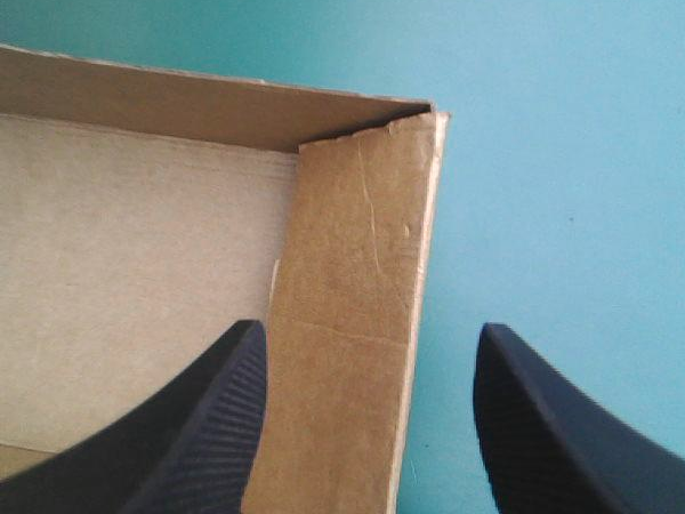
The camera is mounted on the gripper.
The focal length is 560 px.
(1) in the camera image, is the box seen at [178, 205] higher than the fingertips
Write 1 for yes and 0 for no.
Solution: 1
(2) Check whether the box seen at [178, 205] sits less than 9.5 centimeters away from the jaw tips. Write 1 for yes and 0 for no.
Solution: 0
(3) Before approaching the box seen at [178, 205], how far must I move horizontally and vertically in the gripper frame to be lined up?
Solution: left: 10.2 centimeters; down: 3.0 centimeters
